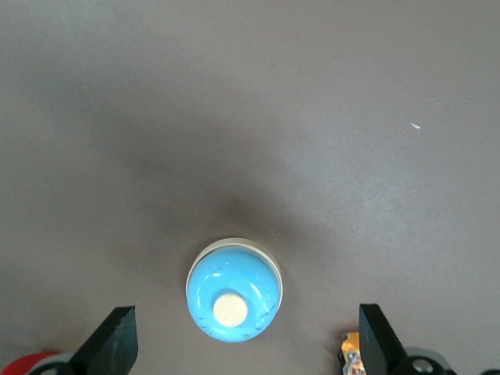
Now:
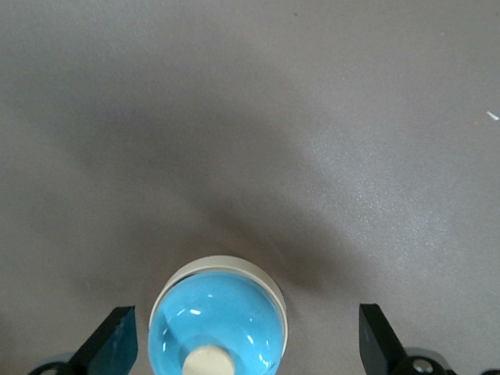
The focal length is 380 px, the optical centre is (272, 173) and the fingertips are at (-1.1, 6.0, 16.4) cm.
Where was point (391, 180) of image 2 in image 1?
[348, 176]
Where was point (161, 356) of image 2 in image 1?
[197, 306]
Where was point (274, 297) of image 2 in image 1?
[272, 263]
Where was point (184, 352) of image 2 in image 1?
[213, 300]
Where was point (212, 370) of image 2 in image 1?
[233, 308]
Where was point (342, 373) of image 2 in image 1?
[325, 316]
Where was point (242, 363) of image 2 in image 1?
[252, 304]
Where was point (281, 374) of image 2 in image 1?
[281, 319]
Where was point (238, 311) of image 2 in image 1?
[247, 273]
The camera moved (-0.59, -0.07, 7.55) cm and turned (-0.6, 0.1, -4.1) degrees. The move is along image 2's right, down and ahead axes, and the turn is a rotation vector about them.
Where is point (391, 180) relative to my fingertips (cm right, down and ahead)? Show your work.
Same point in image 1: (348, 176)
Lens distortion: small
With the camera's turn undone = (348, 176) rotated by (0.6, -0.1, 4.1) degrees = (347, 177)
Disparity in x = 347 − 391 = -44 px
Pixels from centre = 347 − 272 = 75 px
Depth = (focal length × move right − pixels from centre × move ahead) ÷ disparity = (380 × (-0.59) − 75 × 7.55) ÷ (-44) = (-224.2 − 566.25) ÷ (-44) = -790.45 ÷ (-44) = 18.0 cm
Right of the camera = (x − centre x) × depth ÷ focal length = (391 − 272) × 18.0 ÷ 380 = 5.6 cm
Down from the camera = (y − centre y) × depth ÷ focal length = (180 − 173) × 18.0 ÷ 380 = 0.3 cm
From the fingertips = (right, down, depth) − fingertips = (5.6, 0.3, 18.0) − (-1.1, 6.0, 16.4) = (6.7, -5.7, 1.6) cm
Would closing now pinch that exact spot? no
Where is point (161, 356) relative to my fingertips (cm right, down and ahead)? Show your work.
Same point in image 1: (197, 306)
Lens distortion: small
With the camera's turn undone = (197, 306) rotated by (0.6, -0.1, 4.1) degrees = (187, 296)
Disparity in y = 296 − 356 = -60 px
Pixels from centre = 296 − 173 = 123 px
Depth = (focal length × move down − pixels from centre × move ahead) ÷ disparity = (380 × (-0.07) − 123 × 7.55) ÷ (-60) = (-26.6 − 928.65) ÷ (-60) = -955.25 ÷ (-60) = 15.9 cm
Right of the camera = (x − centre x) × depth ÷ focal length = (161 − 272) × 15.9 ÷ 380 = -4.6 cm
Down from the camera = (y − centre y) × depth ÷ focal length = (356 − 173) × 15.9 ÷ 380 = 7.7 cm
From the fingertips = (right, down, depth) − fingertips = (-4.6, 7.7, 15.9) − (-1.1, 6.0, 16.4) = (-3.5, 1.7, -0.5) cm
Would closing now pinch that exact spot? maybe
